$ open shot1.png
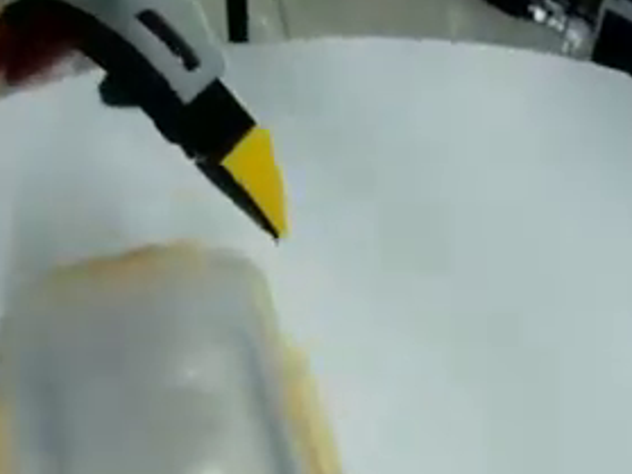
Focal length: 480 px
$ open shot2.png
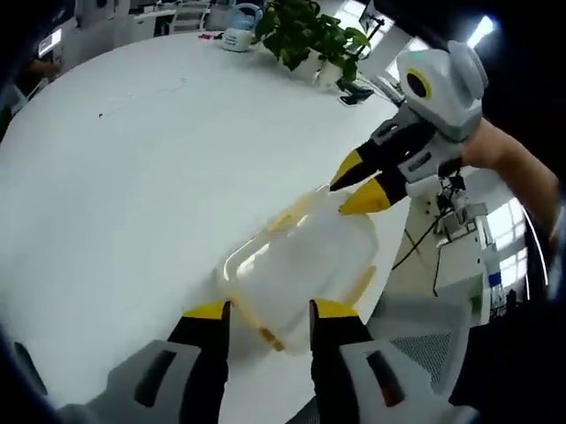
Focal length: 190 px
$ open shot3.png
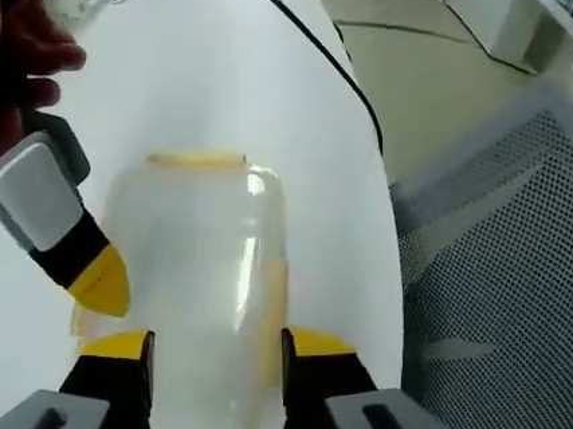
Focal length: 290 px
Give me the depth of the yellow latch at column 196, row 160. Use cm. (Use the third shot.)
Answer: Around 25.2 cm.
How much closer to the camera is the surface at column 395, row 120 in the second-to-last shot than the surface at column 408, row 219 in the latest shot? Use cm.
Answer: 9.3 cm.
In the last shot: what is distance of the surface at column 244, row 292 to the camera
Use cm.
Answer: Around 21.1 cm.
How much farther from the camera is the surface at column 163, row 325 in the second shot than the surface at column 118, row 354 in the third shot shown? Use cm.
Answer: 7.7 cm.
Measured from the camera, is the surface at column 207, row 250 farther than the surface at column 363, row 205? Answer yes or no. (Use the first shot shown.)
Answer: No.
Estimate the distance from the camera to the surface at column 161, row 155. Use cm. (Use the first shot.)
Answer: Around 36.4 cm.
